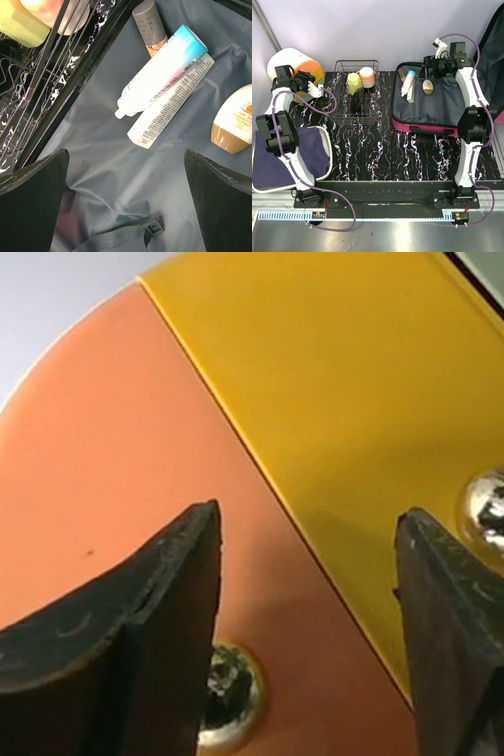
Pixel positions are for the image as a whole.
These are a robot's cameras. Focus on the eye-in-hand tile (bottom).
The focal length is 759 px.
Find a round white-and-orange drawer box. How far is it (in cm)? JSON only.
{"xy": [65, 462], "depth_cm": 17.0}
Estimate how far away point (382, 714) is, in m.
0.141
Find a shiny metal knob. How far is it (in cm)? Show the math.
Location: (224, 690)
Edge pixels: (227, 748), (242, 649)
Apparent span = √((242 - 227)² + (748 - 649)²) = 100 px
Actual span ≈ 1.8 cm
Depth = focal length × actual span / apparent span = 759 × 1.8 / 100 = 13.7 cm
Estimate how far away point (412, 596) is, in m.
0.142
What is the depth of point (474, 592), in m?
0.103
